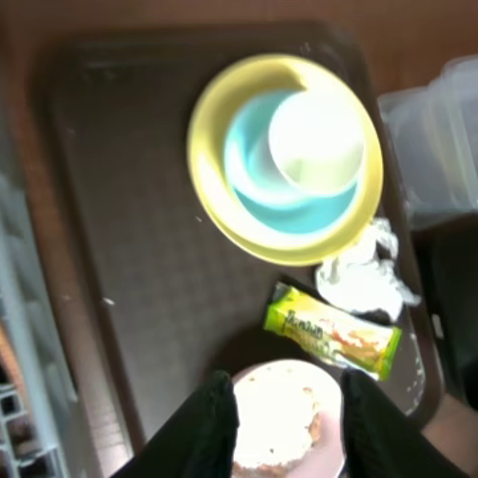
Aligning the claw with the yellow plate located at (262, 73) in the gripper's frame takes 0.7 inches to the left and 1.5 inches up.
